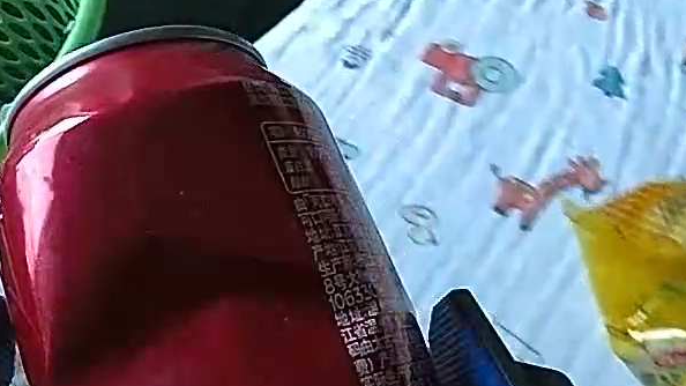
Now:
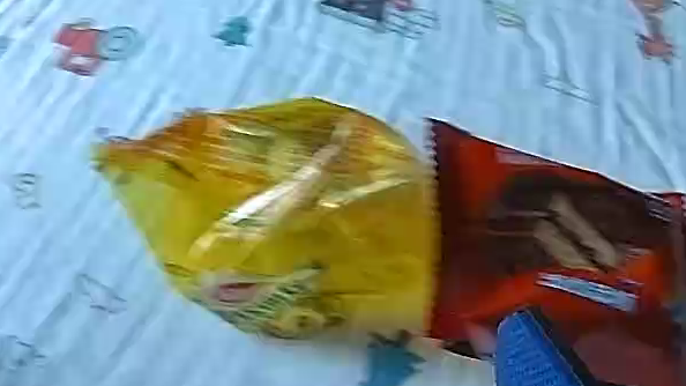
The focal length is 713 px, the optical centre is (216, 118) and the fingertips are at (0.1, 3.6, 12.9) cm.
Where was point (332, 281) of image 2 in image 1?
out of view
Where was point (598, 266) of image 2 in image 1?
out of view
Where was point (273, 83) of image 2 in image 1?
[653, 142]
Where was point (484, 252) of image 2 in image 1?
out of view
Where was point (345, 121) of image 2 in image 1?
out of view
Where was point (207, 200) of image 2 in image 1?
[639, 263]
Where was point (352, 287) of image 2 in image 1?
out of view
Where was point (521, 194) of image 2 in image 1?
out of view
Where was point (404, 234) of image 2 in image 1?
out of view
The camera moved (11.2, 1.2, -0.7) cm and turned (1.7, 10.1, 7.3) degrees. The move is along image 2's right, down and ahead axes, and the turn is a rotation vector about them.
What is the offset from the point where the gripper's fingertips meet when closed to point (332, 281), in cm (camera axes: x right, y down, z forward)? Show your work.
Match in image 1: out of view, so can't triangulate
Depth: about 20.3 cm
Right of the camera: about 3.4 cm
Down from the camera: about 4.8 cm
From the fingertips = (right, down, depth) - fingertips = (3.4, 4.8, 20.3) - (0.1, 3.6, 12.9) = (3.3, 1.2, 7.4) cm
Between the fingers? no
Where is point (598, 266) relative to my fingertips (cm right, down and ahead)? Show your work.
Match in image 1: out of view, so can't triangulate
Depth: about 16.8 cm
Right of the camera: about 10.2 cm
Down from the camera: about 4.0 cm
From the fingertips = (right, down, depth) - fingertips = (10.2, 4.0, 16.8) - (0.1, 3.6, 12.9) = (10.1, 0.4, 3.9) cm
Between the fingers? no
